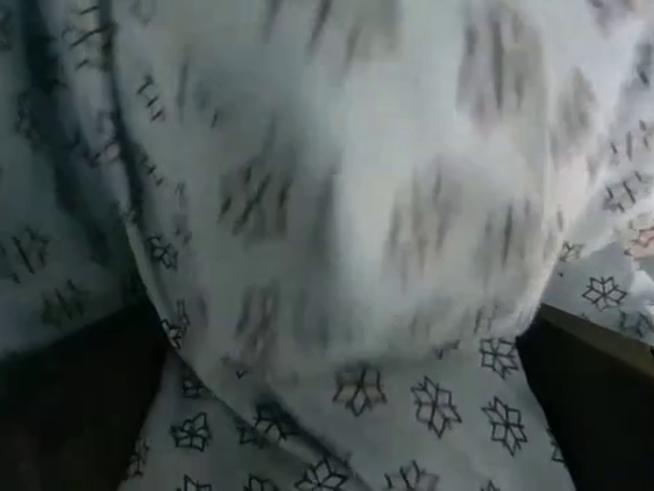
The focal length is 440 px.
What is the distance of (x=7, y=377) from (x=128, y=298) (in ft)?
0.086

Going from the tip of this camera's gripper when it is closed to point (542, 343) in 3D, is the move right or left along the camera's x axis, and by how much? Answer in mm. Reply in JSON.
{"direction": "right", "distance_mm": 39}

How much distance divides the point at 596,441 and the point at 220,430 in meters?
0.067

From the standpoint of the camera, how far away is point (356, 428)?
0.078 metres

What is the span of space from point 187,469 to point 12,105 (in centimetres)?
7.1

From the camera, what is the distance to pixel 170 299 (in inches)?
3.02

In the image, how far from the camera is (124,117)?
0.228 ft

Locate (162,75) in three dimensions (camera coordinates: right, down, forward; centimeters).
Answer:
(-2.5, -2.6, 6.6)

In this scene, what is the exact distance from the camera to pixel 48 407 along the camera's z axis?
2.52 inches

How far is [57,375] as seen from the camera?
2.64 inches

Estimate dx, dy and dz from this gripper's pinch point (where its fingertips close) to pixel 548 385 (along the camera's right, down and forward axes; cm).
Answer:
(4.0, 0.9, -2.0)

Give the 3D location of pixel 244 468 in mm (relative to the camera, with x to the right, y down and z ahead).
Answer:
(-15, 41, 81)

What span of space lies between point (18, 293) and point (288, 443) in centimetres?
5.7

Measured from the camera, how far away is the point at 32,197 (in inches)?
2.96

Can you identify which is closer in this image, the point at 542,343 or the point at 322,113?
the point at 322,113

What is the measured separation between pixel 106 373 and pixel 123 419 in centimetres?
1.4

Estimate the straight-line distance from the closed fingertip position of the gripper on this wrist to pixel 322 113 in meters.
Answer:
0.059

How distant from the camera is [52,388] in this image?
2.56 inches

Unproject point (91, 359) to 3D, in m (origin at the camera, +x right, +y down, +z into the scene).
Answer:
(-0.041, 0.020, 0.075)

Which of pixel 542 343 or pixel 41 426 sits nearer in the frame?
pixel 41 426

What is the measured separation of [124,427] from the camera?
0.086 meters

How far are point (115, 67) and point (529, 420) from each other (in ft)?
0.307

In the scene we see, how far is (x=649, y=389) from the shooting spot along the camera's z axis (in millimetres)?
67

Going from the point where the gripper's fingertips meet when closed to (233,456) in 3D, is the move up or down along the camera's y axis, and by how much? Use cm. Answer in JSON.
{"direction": "down", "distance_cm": 2.1}
